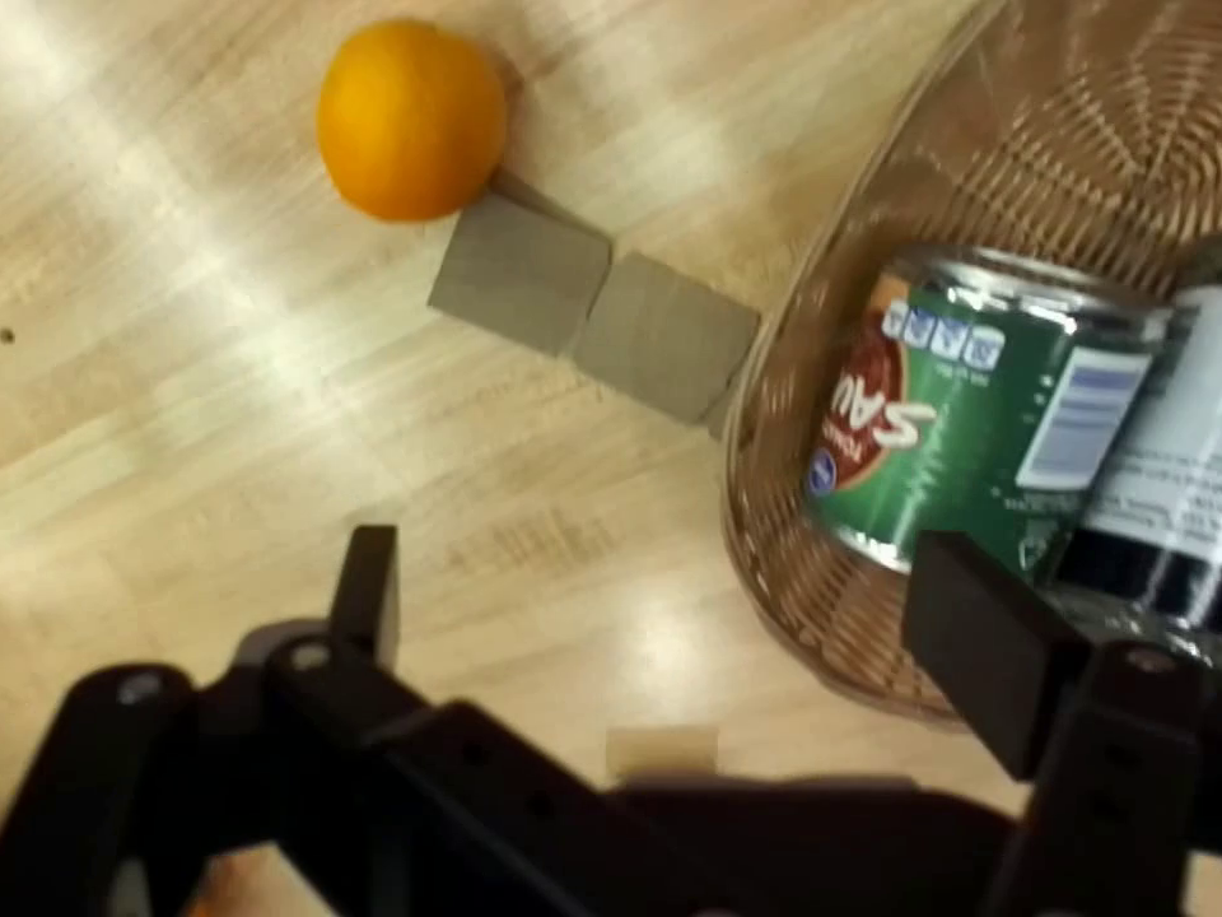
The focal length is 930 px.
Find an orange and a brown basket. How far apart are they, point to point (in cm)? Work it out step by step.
Orange: at (413, 93), depth ≈ 25.1 cm
Brown basket: at (1091, 142), depth ≈ 25.1 cm
Gap across the image ≈ 18.2 cm
Depth gap = 25.1 - 25.1 = 0.0 cm
Total distance = sqrt(gap across the image^2 + depth gap^2) = sqrt(18.2^2 + 0.0^2) = 18.2 cm
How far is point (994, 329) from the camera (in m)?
0.213
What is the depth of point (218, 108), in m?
0.317
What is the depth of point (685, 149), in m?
0.283
